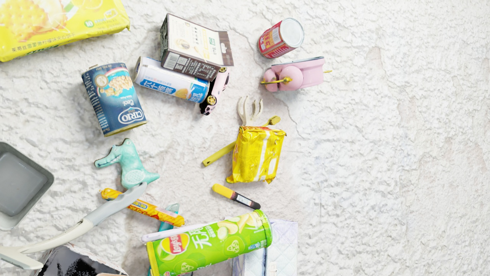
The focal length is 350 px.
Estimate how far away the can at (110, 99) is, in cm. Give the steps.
Opposite edges: (101, 65), (125, 130)
Physical size ≈ 11.8 cm
Size in pixels = √((125 − 101)² + (130 − 65)²) = 69 px
Distance = focal length × physical size / size in pixels = 350 × 11.8 / 69 = 59.9 cm
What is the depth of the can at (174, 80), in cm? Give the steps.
Opposite edges: (134, 67), (208, 92)
Physical size ≈ 14.5 cm
Size in pixels = √((208 − 134)² + (92 − 67)²) = 78 px
Distance = focal length × physical size / size in pixels = 350 × 14.5 / 78 = 65.1 cm
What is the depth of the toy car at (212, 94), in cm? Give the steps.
Opposite edges: (227, 67), (202, 114)
Physical size ≈ 10.6 cm
Size in pixels = √((227 − 202)² + (114 − 67)²) = 53 px
Distance = focal length × physical size / size in pixels = 350 × 10.6 / 53 = 70.0 cm
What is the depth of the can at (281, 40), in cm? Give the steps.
Opposite edges: (258, 49), (302, 27)
Physical size ≈ 10.7 cm
Size in pixels = √((302 − 258)² + (49 − 27)²) = 49 px
Distance = focal length × physical size / size in pixels = 350 × 10.7 / 49 = 76.4 cm
